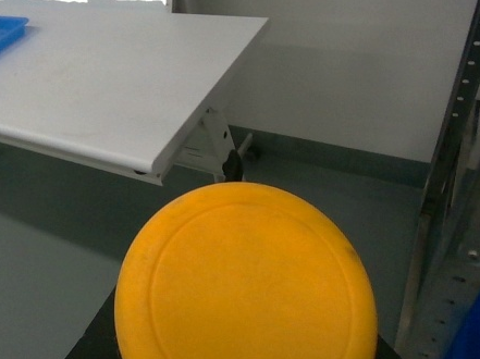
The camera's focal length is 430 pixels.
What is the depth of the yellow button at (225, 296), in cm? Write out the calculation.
True size: about 4.1 cm
Edge pixels: (114, 296), (373, 296)
Size in pixels = 373 - 114 = 259 px
Distance = focal length * true size / size in pixels = 430 * 4.1 / 259 = 6.8 cm
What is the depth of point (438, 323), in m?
0.581
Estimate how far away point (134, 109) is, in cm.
73.5
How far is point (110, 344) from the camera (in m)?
0.069
